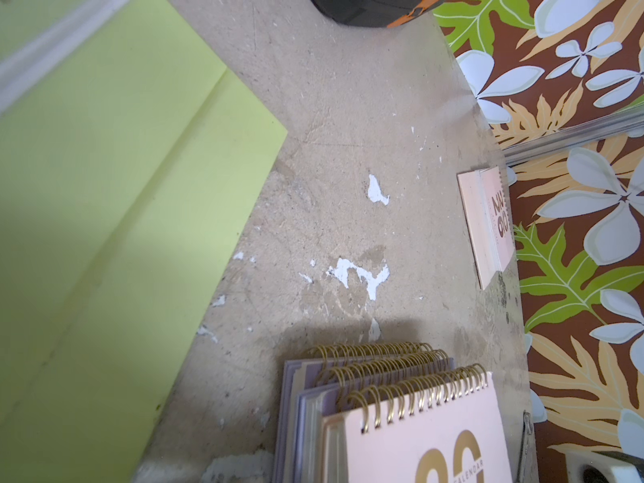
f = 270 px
From the lens, point <510, 166> is about 64.1 centimeters away.
Given point <531, 311> and point <465, 37>, the farther one from the lens is point <531, 311>.
The distance between the lens and point <491, 58> is 47.1 centimeters.
For point <563, 173> versus point <235, 300>, the deeper object is point <563, 173>.
Measured from the camera, point <366, 99> is 19.5 centimeters away.
